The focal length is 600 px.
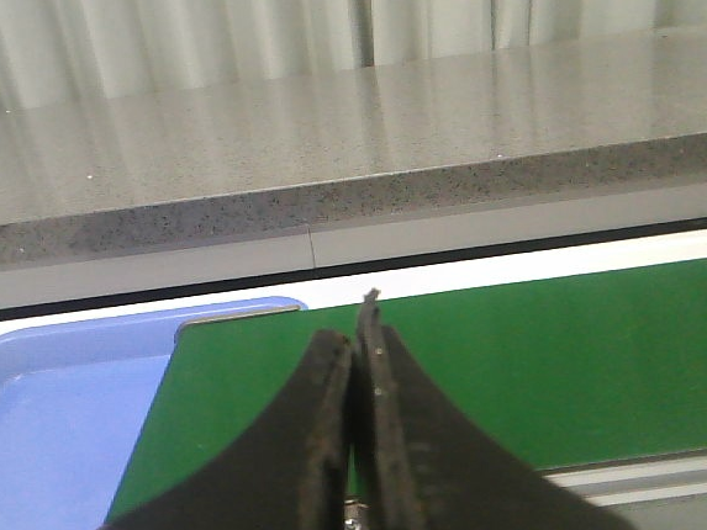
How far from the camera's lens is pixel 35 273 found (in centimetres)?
55.2

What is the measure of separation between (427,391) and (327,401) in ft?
0.047

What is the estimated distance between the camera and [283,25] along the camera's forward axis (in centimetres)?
95.1

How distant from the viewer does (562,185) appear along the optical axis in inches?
21.24

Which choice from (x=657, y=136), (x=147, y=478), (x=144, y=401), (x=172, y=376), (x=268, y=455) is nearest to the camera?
(x=268, y=455)

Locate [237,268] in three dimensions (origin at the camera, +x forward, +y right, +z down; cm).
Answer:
(56.5, -10.8, 0.3)

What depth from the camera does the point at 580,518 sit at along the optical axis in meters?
0.063

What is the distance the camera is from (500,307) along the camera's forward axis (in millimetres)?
363

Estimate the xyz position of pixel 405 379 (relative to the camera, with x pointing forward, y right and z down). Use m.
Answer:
(0.091, 0.008, 0.017)

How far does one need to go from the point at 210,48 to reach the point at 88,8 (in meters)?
0.191

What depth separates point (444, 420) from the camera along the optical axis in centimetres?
8.1

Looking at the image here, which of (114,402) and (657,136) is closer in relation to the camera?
(114,402)

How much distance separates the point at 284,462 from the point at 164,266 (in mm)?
514

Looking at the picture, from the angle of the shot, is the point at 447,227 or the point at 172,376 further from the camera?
the point at 447,227

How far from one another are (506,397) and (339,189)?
27.9 cm

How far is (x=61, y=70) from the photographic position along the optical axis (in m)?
0.966

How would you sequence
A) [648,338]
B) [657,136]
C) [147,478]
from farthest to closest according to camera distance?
1. [657,136]
2. [648,338]
3. [147,478]

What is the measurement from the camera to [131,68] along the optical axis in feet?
3.174

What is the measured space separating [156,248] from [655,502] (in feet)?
1.424

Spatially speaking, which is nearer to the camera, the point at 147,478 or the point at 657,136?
the point at 147,478

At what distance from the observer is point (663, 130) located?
1.748 ft

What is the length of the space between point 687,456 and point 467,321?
13.2cm

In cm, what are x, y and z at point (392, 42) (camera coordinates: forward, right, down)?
(96.5, 6.4, -36.2)
